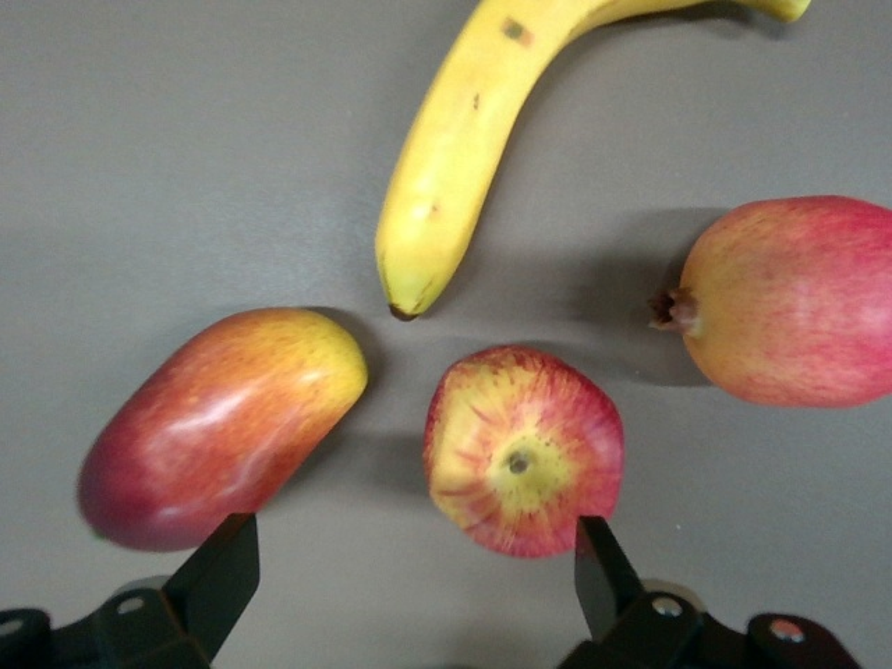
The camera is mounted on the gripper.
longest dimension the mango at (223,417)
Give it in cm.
Around 11.4 cm, longest side.
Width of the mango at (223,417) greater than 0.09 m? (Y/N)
N.
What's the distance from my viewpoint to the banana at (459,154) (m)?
Close to 0.190 m.
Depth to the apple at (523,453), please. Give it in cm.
The depth is 17.3 cm.
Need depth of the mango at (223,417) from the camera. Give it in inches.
Estimated at 7.2 in.
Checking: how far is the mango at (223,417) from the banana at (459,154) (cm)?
Approximately 12.2 cm.
